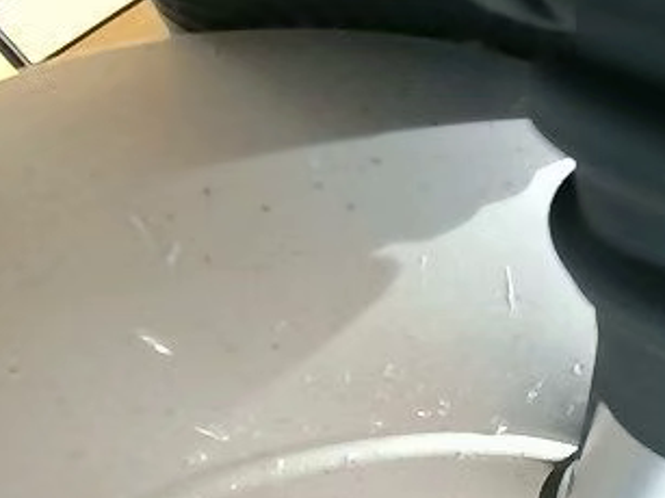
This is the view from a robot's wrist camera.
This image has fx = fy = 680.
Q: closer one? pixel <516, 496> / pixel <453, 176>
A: pixel <453, 176>
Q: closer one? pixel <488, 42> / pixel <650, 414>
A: pixel <650, 414>
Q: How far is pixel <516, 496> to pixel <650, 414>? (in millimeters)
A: 46 mm
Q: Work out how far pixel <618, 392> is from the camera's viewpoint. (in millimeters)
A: 81 mm
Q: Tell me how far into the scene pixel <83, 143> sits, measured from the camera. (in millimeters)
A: 90 mm
